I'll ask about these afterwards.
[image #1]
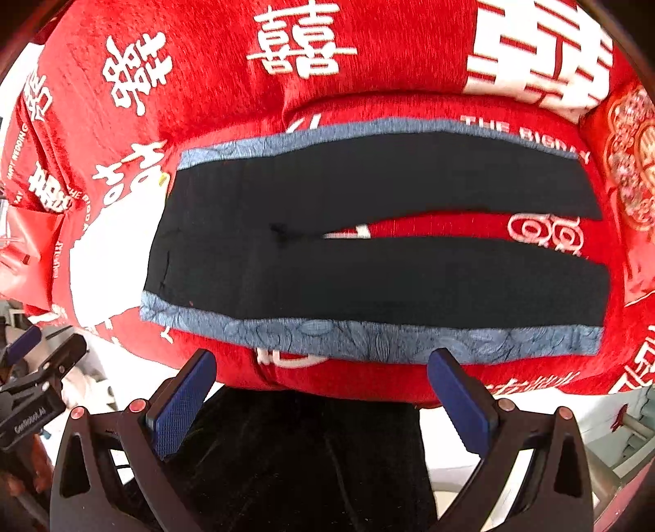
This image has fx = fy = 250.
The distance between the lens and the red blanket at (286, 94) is thirty-nine centimetres.
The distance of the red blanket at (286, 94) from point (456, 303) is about forty-six centimetres.
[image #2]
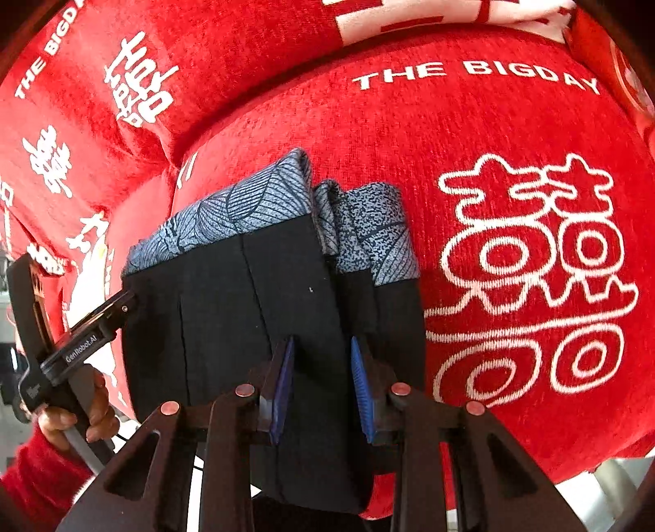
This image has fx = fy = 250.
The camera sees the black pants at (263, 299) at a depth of thirteen centimetres.
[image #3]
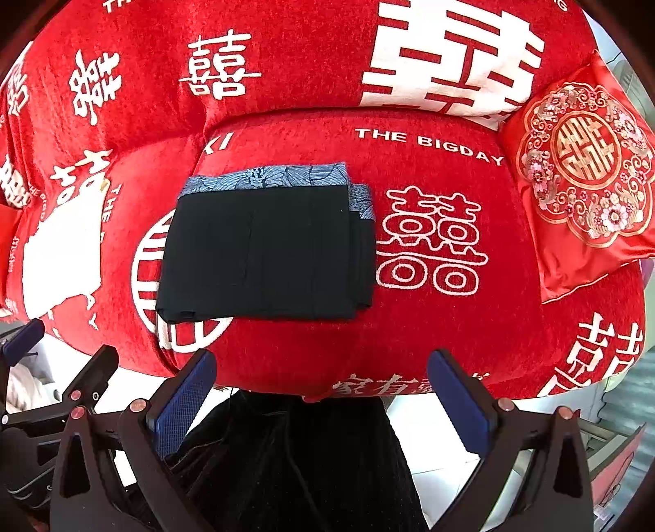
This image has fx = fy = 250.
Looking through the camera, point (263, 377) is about thirty-six centimetres away.
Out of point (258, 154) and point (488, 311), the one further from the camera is point (258, 154).
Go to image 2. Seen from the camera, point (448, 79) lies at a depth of sixteen centimetres.
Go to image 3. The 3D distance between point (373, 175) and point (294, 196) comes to fourteen centimetres.
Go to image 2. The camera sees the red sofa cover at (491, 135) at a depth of fourteen centimetres.
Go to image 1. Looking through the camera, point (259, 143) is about forty-three centimetres away.
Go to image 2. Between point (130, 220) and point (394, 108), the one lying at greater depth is point (130, 220).
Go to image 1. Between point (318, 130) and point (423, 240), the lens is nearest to point (423, 240).
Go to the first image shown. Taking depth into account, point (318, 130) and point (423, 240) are twenty-seven centimetres apart.
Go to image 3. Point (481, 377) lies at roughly thirty-five centimetres from the camera.
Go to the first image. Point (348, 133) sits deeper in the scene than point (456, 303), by eight centimetres.
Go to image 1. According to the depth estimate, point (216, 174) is forty-three centimetres from the camera.
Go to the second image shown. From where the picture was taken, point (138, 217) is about thirty-eight centimetres away.
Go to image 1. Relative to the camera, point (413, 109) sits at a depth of thirty-five centimetres.
